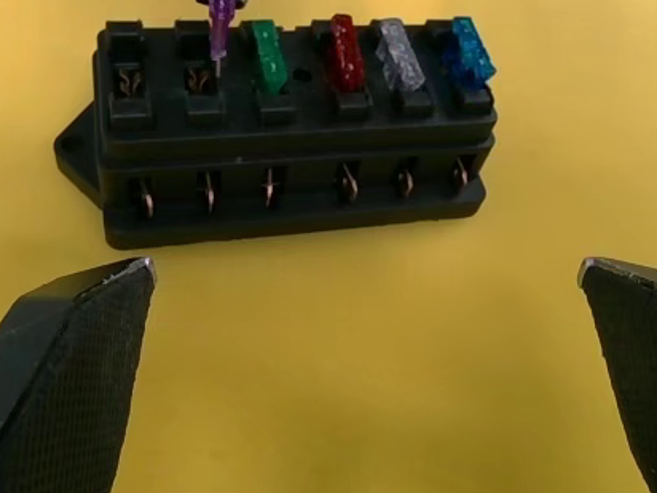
How far into the scene is the point at (338, 321), counting from the camera?

15 cm

Tell me how far into the scene the point at (648, 13) sits, measured from the camera.

24 cm

Need depth of the point at (123, 251) from the camera.

15 cm

Which one is deeper in the image, the point at (472, 181) or the point at (180, 27)?

the point at (472, 181)

Estimate the distance between the camera and the point at (389, 29).

15 cm

From the viewpoint of this shot, is the point at (190, 195) under 30 cm away?

yes

Measure the straight-line distance from the point at (472, 181) to the point at (389, 29).

4 cm

Quick check: how far is the point at (338, 321) from the point at (190, 195)?

4 cm

